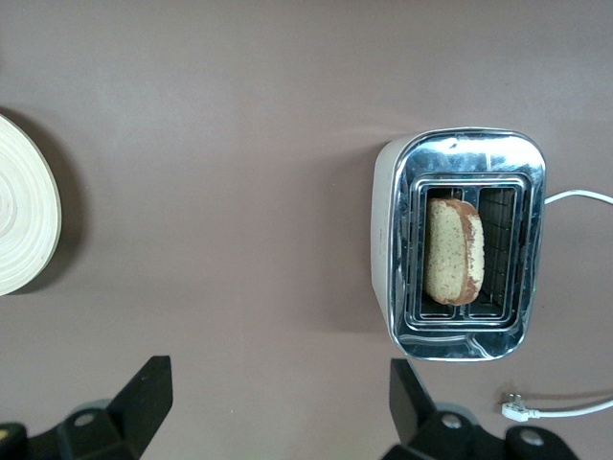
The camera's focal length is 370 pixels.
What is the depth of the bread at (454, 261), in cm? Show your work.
Actual size ≈ 10.0 cm
Edge pixels: (452, 304), (457, 199)
Apparent size = √((457 − 452)² + (304 − 199)²) = 105 px
Depth = focal length × actual size ÷ apparent size = 370 × 10.0 ÷ 105 = 35.2 cm
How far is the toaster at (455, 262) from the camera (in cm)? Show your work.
Actual size ≈ 24.0 cm
Edge pixels: (451, 359), (461, 128)
Apparent size = √((461 − 451)² + (359 − 128)²) = 231 px
Depth = focal length × actual size ÷ apparent size = 370 × 24.0 ÷ 231 = 38.4 cm
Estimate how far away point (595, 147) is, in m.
0.519
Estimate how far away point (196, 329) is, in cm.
60.2
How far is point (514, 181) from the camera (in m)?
0.359
